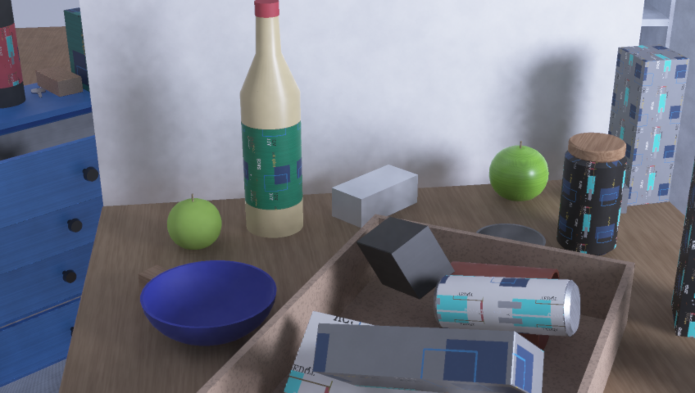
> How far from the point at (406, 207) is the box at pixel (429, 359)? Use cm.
58.8
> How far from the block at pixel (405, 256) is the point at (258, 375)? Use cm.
19.0
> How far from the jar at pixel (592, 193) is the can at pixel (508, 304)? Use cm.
30.5
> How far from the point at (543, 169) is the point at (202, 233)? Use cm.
47.6
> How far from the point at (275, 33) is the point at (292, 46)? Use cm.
20.8
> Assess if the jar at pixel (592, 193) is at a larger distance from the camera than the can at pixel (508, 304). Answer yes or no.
yes
